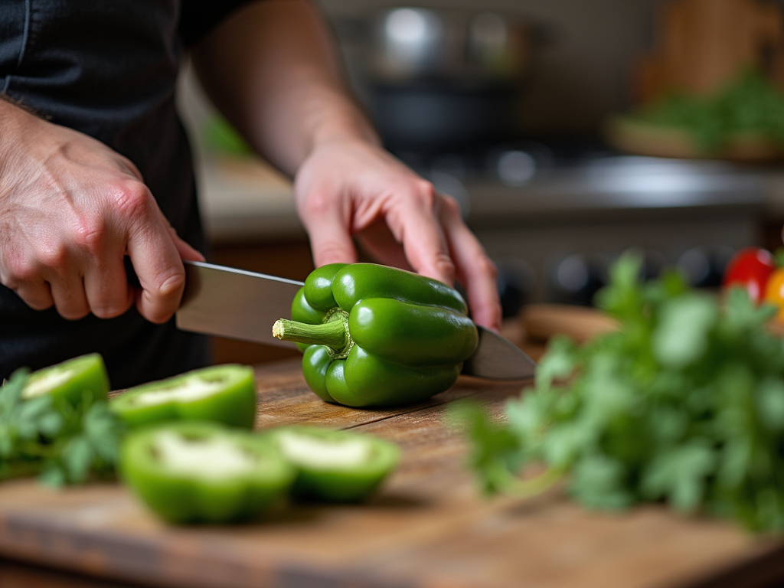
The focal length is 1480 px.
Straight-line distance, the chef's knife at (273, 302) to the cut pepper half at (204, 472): 24.3 cm.
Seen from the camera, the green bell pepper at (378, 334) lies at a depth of 90.2 cm.
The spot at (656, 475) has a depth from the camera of 74.3 cm.
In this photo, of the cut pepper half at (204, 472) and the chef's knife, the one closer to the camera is the cut pepper half.
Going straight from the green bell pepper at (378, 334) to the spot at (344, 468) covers 15.5 cm.
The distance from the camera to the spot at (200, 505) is 73.4 cm.
